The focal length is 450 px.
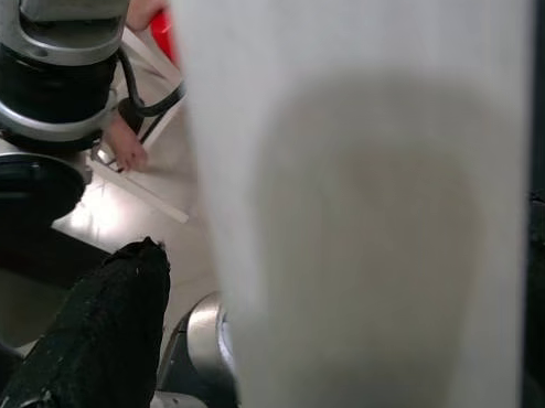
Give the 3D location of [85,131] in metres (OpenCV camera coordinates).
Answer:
(-0.102, -0.039, 0.241)

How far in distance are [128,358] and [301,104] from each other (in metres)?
0.054

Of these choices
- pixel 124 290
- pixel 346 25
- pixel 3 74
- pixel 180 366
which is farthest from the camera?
pixel 180 366

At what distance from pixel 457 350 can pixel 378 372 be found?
12 millimetres

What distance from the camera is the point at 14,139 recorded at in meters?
0.225

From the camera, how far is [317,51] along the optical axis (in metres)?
0.052

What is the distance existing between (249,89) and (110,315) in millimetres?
44

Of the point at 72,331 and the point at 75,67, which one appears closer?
the point at 72,331

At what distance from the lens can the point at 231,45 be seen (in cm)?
5.8

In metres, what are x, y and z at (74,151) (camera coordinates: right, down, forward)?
(-0.111, -0.030, 0.248)

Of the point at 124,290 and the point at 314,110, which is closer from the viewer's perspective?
the point at 314,110

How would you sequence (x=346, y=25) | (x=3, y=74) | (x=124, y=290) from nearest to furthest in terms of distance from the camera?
(x=346, y=25) → (x=124, y=290) → (x=3, y=74)

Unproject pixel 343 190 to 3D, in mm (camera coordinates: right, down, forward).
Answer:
(9, -2, 56)

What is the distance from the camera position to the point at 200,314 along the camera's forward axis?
0.324 meters

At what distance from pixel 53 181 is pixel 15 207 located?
0.024 metres

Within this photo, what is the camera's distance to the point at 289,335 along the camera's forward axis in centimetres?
6.3

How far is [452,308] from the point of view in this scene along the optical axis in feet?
0.205

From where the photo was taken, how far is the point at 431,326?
61mm

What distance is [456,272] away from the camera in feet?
0.204

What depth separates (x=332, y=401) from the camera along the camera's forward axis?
64mm

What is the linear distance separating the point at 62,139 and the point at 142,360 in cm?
18.4

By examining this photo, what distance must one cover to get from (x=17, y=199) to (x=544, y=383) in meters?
0.251

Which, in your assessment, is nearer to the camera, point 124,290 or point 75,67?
point 124,290
